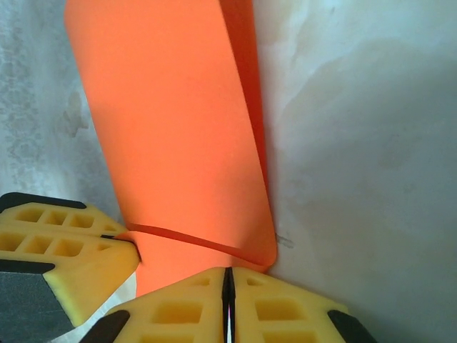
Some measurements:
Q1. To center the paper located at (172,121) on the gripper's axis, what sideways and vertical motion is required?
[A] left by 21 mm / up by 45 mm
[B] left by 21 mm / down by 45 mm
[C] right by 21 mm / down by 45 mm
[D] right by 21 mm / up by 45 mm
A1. [A]

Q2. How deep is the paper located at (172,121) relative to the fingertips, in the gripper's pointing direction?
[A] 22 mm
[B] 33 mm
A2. [B]

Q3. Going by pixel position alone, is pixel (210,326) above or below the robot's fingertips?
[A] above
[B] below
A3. [B]

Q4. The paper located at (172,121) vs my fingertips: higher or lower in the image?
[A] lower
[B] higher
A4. [B]

